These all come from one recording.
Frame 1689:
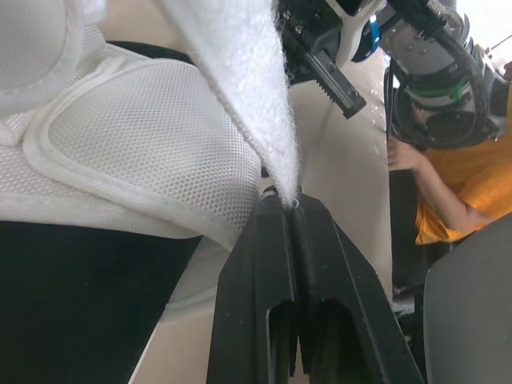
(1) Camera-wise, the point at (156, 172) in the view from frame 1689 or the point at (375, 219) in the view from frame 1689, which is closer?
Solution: point at (156, 172) in the view from frame 1689
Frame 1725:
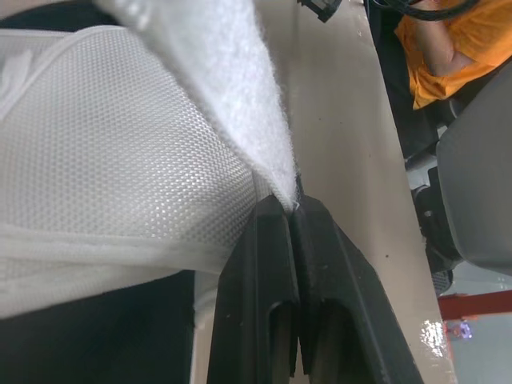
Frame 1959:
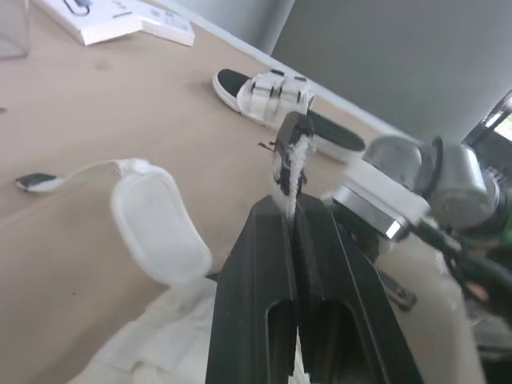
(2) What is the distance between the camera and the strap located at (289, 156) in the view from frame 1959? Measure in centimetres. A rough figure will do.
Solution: 8
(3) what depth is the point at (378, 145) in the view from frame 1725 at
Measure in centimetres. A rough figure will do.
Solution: 25
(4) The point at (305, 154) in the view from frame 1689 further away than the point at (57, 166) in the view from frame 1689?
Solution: Yes.
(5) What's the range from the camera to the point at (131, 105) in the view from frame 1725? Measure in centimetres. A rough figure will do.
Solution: 10
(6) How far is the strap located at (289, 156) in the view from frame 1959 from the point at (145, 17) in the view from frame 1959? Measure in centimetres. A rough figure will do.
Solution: 58
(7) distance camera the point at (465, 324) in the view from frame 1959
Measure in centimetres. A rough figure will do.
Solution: 34
